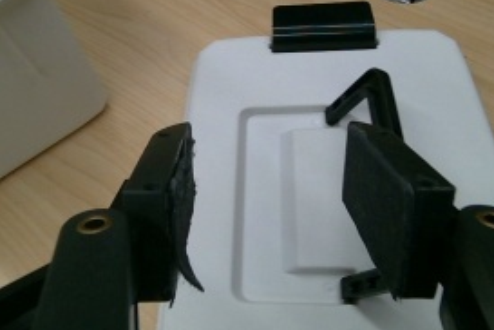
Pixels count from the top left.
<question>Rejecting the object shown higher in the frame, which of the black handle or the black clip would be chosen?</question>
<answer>the black handle</answer>
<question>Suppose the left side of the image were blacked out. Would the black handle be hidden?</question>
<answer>no</answer>
